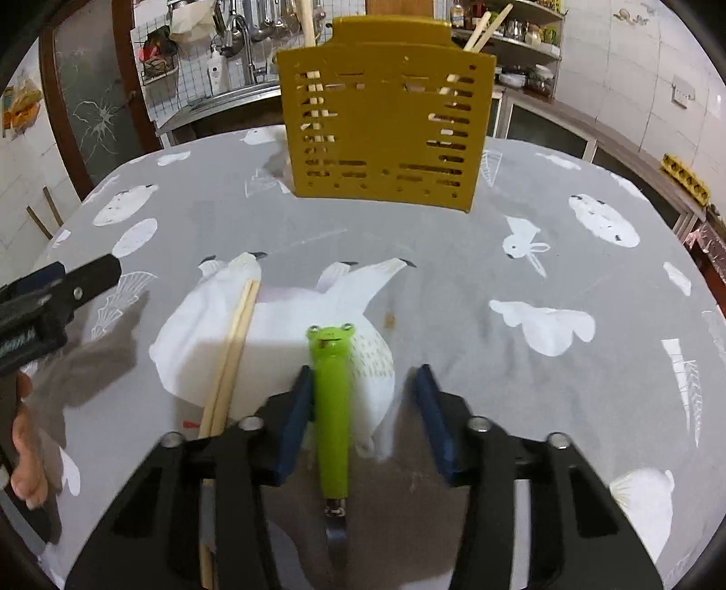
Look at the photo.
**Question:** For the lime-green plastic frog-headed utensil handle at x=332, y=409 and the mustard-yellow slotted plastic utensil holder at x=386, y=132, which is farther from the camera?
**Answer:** the mustard-yellow slotted plastic utensil holder

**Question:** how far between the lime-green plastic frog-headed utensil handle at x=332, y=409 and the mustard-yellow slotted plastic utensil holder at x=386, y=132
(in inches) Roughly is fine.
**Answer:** around 7 in

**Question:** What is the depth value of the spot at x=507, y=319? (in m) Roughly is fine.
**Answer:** around 0.14 m

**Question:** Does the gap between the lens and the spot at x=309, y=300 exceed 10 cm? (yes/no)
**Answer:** yes

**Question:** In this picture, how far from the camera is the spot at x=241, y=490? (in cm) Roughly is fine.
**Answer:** around 5 cm

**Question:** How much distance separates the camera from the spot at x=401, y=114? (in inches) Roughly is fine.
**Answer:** around 6 in

